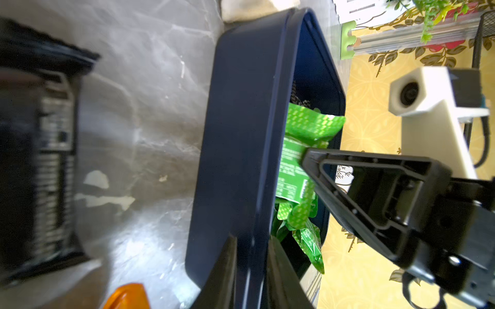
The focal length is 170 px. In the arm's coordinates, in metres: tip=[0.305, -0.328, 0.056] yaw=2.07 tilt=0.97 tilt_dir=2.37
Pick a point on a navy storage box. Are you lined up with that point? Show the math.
Navy storage box: pixel (241, 134)
Spot straight below the gripper: (248, 247)
Gap right in the picture ≈ 0.014 m, after correcting for the viewing angle (in raw pixels, the point is left of the landing spot)
Gap up in the picture ≈ 0.056 m
Picture right, in the arm's axes = (cos(yaw), sin(yaw)) = (cos(2.07), sin(2.07)) = (-0.479, 0.878)
Picture up, in the arm's axes = (-sin(yaw), cos(yaw)) = (-0.878, -0.479)
Move = gap right × picture right + gap up × picture up = 0.014 × (-0.479, 0.878) + 0.056 × (-0.878, -0.479) = (-0.056, -0.015) m
New position = tip + move = (0.305, -0.328) + (-0.056, -0.015) = (0.249, -0.343) m
Distance to move = √((-0.056)² + (-0.015)²) = 0.058 m
Lined up (within 0.02 m)? 0.058 ≥ 0.02, so no
